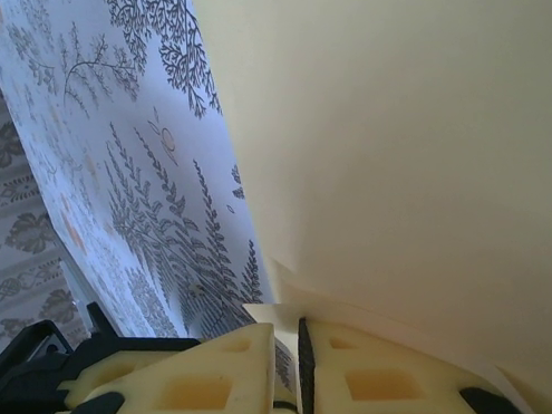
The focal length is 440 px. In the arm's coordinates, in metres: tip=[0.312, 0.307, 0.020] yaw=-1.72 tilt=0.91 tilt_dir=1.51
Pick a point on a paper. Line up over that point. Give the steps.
Paper: at (426, 68)
Going straight down, the gripper lands at: (313, 325)
Gap right in the image ≈ 0.019 m
Gap up in the image ≈ 0.062 m
Image right, in the arm's axes = (cos(yaw), sin(yaw)) = (cos(-1.72), sin(-1.72)) = (-0.149, -0.989)
Image up, in the arm's axes = (-sin(yaw), cos(yaw)) = (0.989, -0.149)
Move = gap right * image right + gap up * image up = 0.019 * (-0.149, -0.989) + 0.062 * (0.989, -0.149) = (0.058, -0.028) m
Goal = tip + move = (0.312, 0.307) + (0.058, -0.028) = (0.370, 0.279) m
Length of the move = sqrt(0.058^2 + (-0.028)^2) = 0.064 m
Already lined up (within 0.02 m)? 0.064 >= 0.02, so no
